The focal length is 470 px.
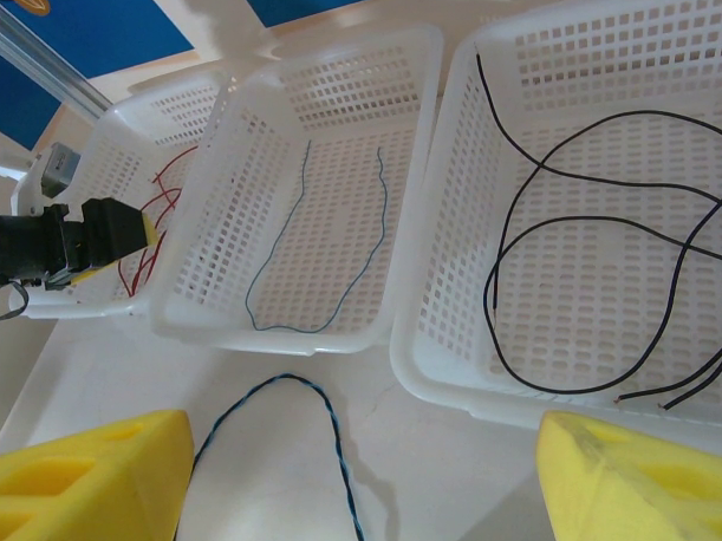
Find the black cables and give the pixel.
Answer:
[492, 281]

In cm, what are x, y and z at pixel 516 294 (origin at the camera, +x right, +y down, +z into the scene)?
(13.5, 2.1, 40.2)

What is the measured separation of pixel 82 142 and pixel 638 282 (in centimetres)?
83.2

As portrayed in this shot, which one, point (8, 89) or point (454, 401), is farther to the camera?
point (8, 89)

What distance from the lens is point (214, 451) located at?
0.47 metres

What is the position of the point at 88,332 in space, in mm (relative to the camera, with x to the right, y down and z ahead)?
(-386, 88, 650)

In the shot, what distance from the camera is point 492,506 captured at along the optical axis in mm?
344

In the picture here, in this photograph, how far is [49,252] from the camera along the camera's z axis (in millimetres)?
392

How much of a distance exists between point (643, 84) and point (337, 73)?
1.021 ft

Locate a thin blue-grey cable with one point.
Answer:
(384, 210)

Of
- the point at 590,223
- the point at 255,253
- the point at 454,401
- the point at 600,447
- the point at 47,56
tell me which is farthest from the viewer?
the point at 47,56

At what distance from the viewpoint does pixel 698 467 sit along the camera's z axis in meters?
0.07

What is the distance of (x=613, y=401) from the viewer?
0.33m

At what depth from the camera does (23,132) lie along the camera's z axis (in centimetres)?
70.0

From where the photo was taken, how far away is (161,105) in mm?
675

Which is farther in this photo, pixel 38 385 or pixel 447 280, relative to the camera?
pixel 38 385

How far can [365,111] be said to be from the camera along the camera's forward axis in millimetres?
564

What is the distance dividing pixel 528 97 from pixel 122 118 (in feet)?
1.94

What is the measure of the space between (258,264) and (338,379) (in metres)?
0.18
